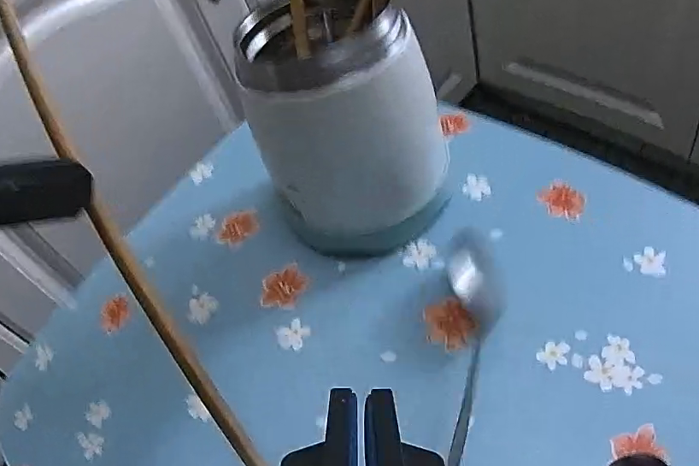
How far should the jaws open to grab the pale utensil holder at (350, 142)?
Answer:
About 3.7 inches.
